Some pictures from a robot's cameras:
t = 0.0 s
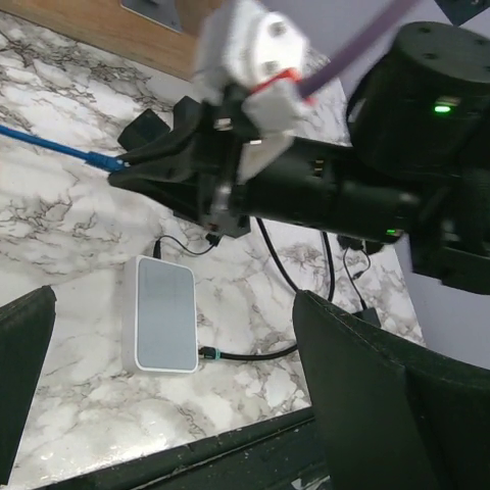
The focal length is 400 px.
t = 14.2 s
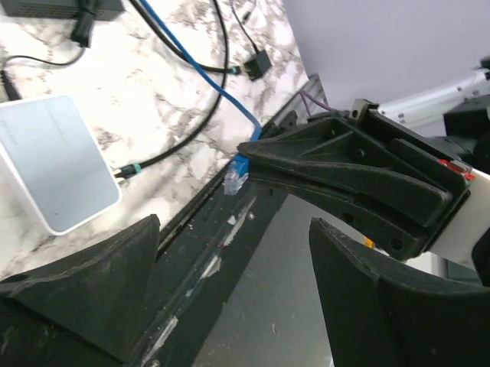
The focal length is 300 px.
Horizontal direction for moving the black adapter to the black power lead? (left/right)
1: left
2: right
1
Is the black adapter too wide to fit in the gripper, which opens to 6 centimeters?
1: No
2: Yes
1
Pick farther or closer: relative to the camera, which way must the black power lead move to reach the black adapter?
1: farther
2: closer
1
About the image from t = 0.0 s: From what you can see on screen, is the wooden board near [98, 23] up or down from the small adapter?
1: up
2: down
1
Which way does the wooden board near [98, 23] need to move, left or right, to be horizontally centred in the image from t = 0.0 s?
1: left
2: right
2
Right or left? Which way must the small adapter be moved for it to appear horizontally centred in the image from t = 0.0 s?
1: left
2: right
2
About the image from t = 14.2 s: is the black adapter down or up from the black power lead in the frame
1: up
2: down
1
